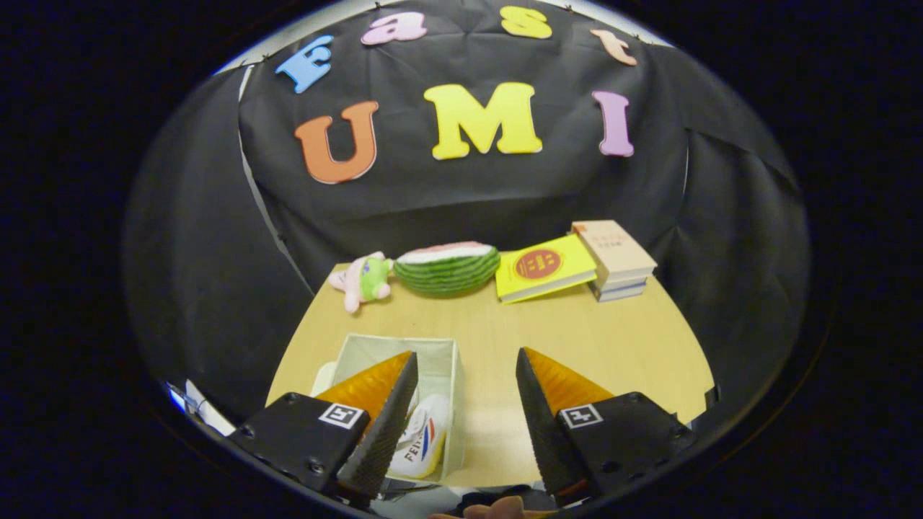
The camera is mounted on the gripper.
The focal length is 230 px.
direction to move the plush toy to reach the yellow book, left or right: right
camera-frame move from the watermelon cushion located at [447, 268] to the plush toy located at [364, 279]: 8.2 inches to the left, 1.2 inches down and 1.2 inches back
